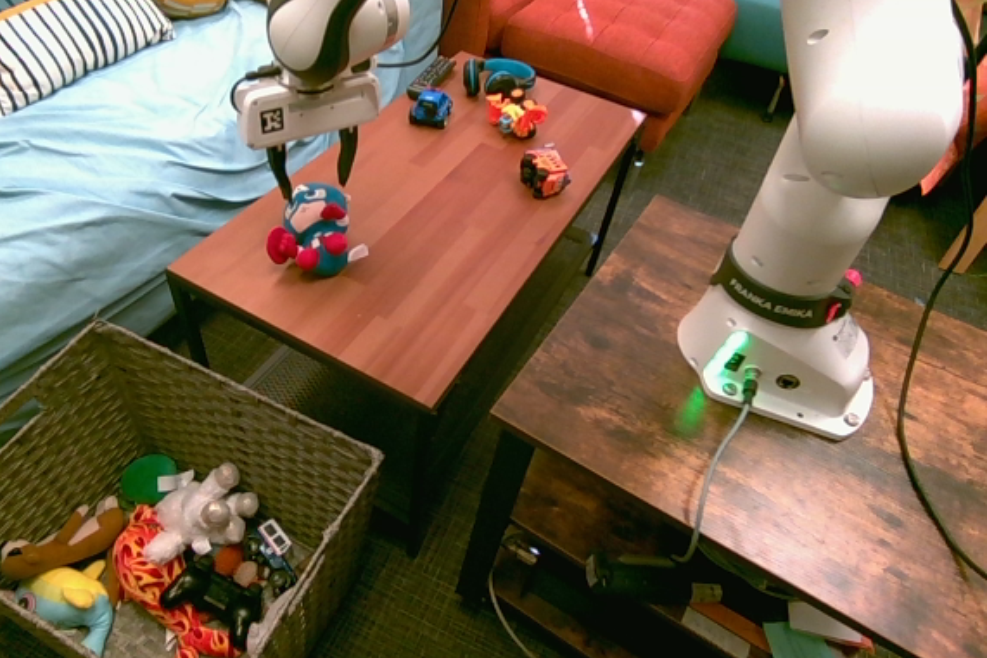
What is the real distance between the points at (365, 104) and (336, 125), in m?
0.050
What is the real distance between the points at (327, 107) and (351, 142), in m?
0.073
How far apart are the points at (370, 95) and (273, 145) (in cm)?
14.9
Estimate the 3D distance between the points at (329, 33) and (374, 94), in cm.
24.9
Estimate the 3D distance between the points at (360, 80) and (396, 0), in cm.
15.4
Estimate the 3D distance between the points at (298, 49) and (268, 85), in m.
0.172
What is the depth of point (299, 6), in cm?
67.2
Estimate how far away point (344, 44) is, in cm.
69.4
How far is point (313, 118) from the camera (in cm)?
89.6
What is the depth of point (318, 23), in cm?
67.3
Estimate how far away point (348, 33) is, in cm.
68.9
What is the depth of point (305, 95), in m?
0.862
